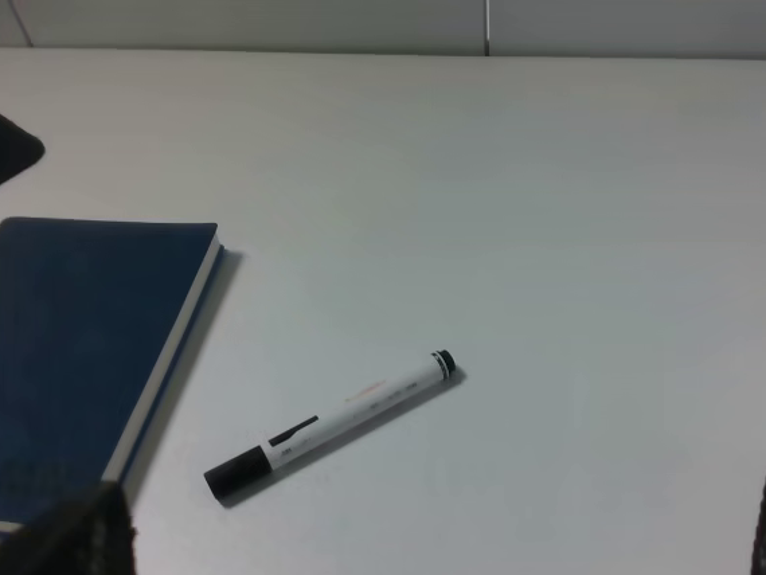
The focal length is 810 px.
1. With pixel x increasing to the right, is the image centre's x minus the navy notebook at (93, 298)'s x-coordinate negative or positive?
positive
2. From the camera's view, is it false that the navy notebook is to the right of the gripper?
yes
